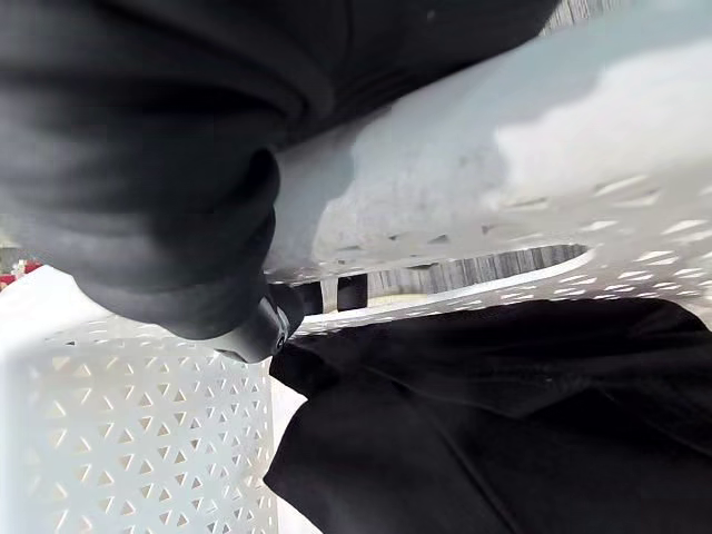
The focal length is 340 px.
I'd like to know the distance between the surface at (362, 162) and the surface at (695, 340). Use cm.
17.7 centimetres.
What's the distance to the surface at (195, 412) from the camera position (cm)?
19.5 centimetres.
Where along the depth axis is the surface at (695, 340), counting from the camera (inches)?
5.7 inches.
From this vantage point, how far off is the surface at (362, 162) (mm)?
63 millimetres.
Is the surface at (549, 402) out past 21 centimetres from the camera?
No.
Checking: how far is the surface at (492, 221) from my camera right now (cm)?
6.2 centimetres.
